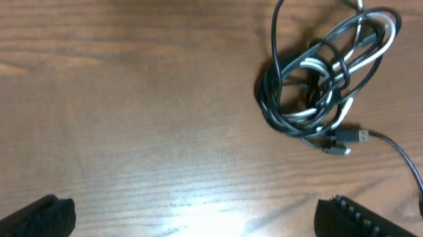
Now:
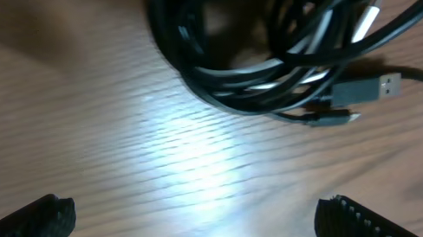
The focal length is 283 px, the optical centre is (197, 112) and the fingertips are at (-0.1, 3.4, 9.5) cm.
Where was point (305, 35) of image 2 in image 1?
[323, 100]
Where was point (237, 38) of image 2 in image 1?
[291, 106]
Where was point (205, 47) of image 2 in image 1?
[278, 106]
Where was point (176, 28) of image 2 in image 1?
[271, 95]
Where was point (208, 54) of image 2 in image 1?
[279, 109]
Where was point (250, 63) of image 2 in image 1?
[299, 111]
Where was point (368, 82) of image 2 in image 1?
[353, 131]
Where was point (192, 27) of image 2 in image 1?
[276, 96]
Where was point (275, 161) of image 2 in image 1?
[305, 176]
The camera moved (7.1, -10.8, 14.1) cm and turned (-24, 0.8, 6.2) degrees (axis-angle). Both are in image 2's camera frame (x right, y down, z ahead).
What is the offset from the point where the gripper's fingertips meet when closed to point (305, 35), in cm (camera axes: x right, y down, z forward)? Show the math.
Same point in image 1: (323, 100)
Lens distortion: small
With the camera's turn undone = (323, 100) rotated by (24, -0.8, -6.2) degrees = (325, -44)
Shift in y = -44 - 35 = -79 px
Pixels from centre = -44 - 112 = -156 px
Depth = (focal length × move down - pixels from centre × move ahead) / shift = (283 × (-10.8) - (-156) × 14.1) / (-79) = (-3056.4 - (-2199.6)) / (-79) = -856.8 / (-79) = 10.8 cm
Right of the camera = (x - centre x) × depth / focal length = (305 - 197) × 10.8 / 283 = 4.1 cm
Down from the camera = (y - centre y) × depth / focal length = (35 - 112) × 10.8 / 283 = -2.9 cm
From the fingertips = (right, down, depth) - fingertips = (4.1, -2.9, 10.8) - (-0.1, 3.4, 9.5) = (4.2, -6.3, 1.3) cm
Between the fingers? no
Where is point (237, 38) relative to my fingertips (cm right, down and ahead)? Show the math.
Same point in image 1: (291, 106)
Lens distortion: small
With the camera's turn undone = (291, 106) rotated by (24, -0.8, -6.2) degrees = (289, -32)
Shift in y = -32 - 38 = -70 px
Pixels from centre = -32 - 112 = -144 px
Depth = (focal length × move down - pixels from centre × move ahead) / shift = (283 × (-10.8) - (-144) × 14.1) / (-70) = (-3056.4 - (-2030.4)) / (-70) = -1026 / (-70) = 14.7 cm
Right of the camera = (x - centre x) × depth / focal length = (237 - 197) × 14.7 / 283 = 2.1 cm
Down from the camera = (y - centre y) × depth / focal length = (38 - 112) × 14.7 / 283 = -3.8 cm
From the fingertips = (right, down, depth) - fingertips = (2.1, -3.8, 14.7) - (-0.1, 3.4, 9.5) = (2.2, -7.2, 5.2) cm
Between the fingers? no
